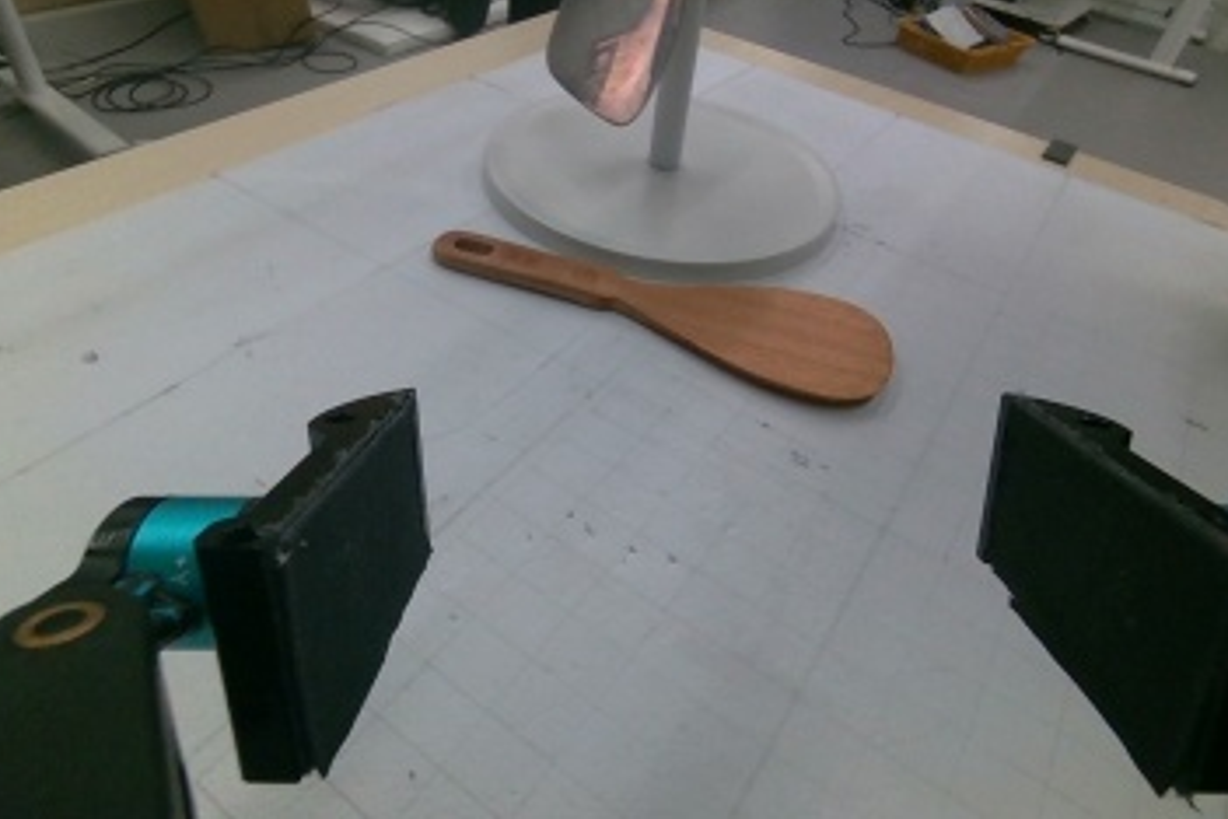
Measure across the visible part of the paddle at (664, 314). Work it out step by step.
True size ≈ 21.6 cm
Opposite edges: (439, 264), (893, 365)
Apparent size = √((893 − 439)² + (365 − 264)²) = 465 px
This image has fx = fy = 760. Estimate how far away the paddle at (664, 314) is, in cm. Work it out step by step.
Depth = focal length × true size / apparent size = 760 × 21.6 / 465 = 35.3 cm
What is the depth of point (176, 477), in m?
0.260
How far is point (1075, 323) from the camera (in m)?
0.394
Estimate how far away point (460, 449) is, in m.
0.283
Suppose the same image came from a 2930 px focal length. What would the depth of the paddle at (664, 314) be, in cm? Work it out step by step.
Depth = focal length × true size / apparent size = 2930 × 21.6 / 465 = 136.1 cm
